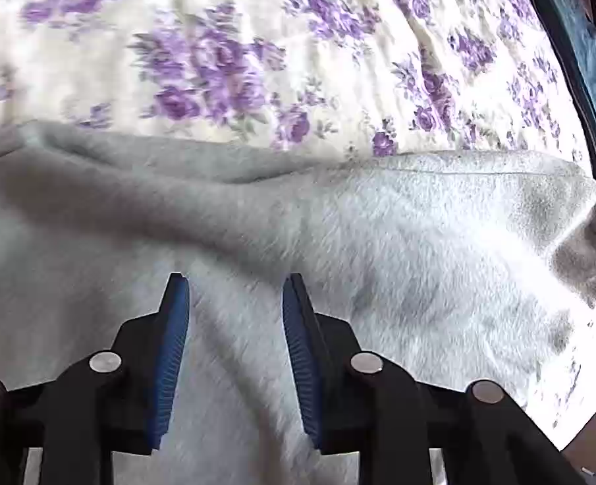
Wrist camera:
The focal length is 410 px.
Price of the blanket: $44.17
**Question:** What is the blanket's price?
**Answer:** $44.17

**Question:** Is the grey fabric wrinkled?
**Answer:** Yes, it is

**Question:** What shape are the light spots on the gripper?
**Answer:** Round

**Question:** Looking at this photo, what's the depth of the spot near (171, 256), in cm?
**Answer:** 16.2

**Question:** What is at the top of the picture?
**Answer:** It is a white fabric with a purple floral print.

**Question:** In this picture, how far from the camera is the surface at (151, 183), in cm?
**Answer:** 16.1

